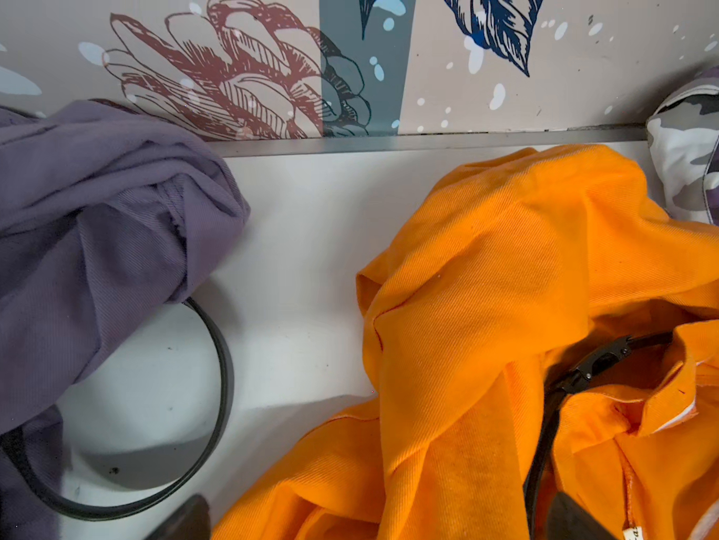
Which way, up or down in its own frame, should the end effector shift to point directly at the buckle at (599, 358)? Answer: Down
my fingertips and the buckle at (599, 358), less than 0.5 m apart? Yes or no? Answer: Yes
